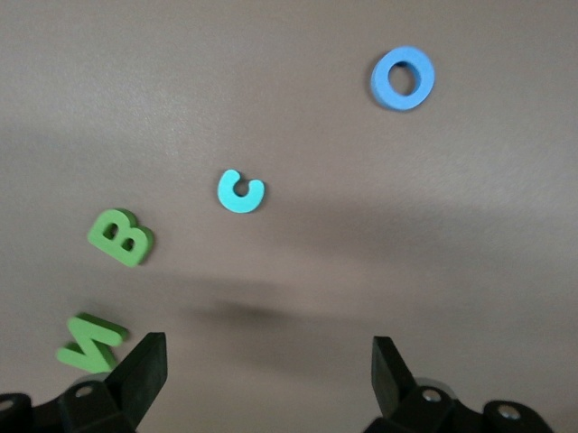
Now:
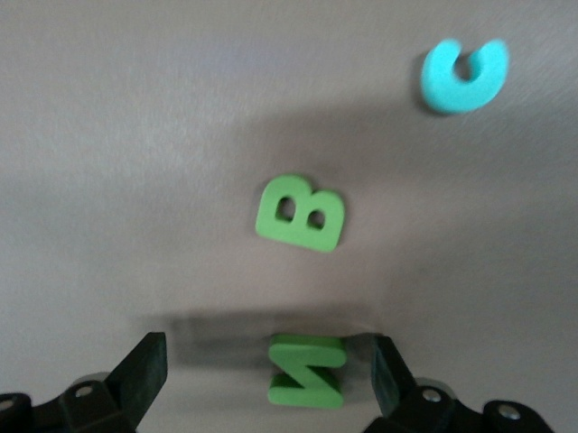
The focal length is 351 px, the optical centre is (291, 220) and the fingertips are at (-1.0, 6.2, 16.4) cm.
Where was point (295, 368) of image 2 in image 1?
[83, 338]
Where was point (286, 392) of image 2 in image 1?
[74, 355]
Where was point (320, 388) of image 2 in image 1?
[96, 358]
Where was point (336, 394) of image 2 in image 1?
[106, 365]
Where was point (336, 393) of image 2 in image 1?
[105, 364]
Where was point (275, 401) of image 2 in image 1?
[61, 360]
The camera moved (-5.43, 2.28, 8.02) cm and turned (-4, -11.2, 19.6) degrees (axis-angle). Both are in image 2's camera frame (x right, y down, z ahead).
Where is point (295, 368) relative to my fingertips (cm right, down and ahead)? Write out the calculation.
Same point in image 1: (83, 338)
Lens distortion: small
Without the rotation = (83, 338) rotated by (4, 11.2, -19.6) degrees = (211, 349)
Disparity in x = 211 − 295 = -84 px
Pixels from centre = 211 − 291 = -80 px
Depth = (focal length × move right − pixels from centre × move ahead) ÷ disparity = (351 × (-5.43) − (-80) × 8.02) ÷ (-84) = (-1905.93 − (-641.6)) ÷ (-84) = -1264.33 ÷ (-84) = 15.1 cm
Right of the camera = (x − centre x) × depth ÷ focal length = (295 − 291) × 15.1 ÷ 351 = 0.2 cm
Down from the camera = (y − centre y) × depth ÷ focal length = (368 − 220) × 15.1 ÷ 351 = 6.4 cm
From the fingertips = (right, down, depth) − fingertips = (0.2, 6.4, 15.1) − (-1.0, 6.2, 16.4) = (1.2, 0.2, -1.3) cm
Is that point where the fingertips would close? yes
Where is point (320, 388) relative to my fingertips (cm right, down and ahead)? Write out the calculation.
Same point in image 1: (96, 358)
Lens distortion: small
Without the rotation = (96, 358) rotated by (4, 11.2, -19.6) degrees = (227, 363)
Disparity in x = 227 − 320 = -93 px
Pixels from centre = 227 − 291 = -64 px
Depth = (focal length × move right − pixels from centre × move ahead) ÷ disparity = (351 × (-5.43) − (-64) × 8.02) ÷ (-93) = (-1905.93 − (-513.28)) ÷ (-93) = -1392.65 ÷ (-93) = 15.0 cm
Right of the camera = (x − centre x) × depth ÷ focal length = (320 − 291) × 15.0 ÷ 351 = 1.2 cm
Down from the camera = (y − centre y) × depth ÷ focal length = (388 − 220) × 15.0 ÷ 351 = 7.2 cm
From the fingertips = (right, down, depth) − fingertips = (1.2, 7.2, 15.0) − (-1.0, 6.2, 16.4) = (2.2, 1.0, -1.4) cm
Is that point where the fingertips would close? maybe
